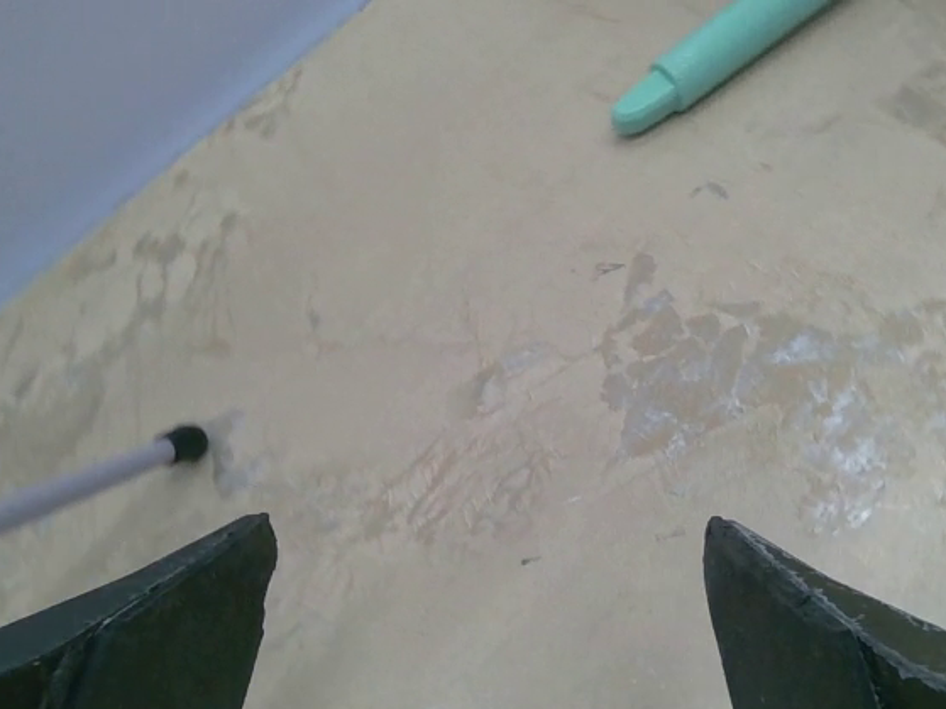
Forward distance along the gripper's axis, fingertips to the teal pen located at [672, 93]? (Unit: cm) 31.8 cm
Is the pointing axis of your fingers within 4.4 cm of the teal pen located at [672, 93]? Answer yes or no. no
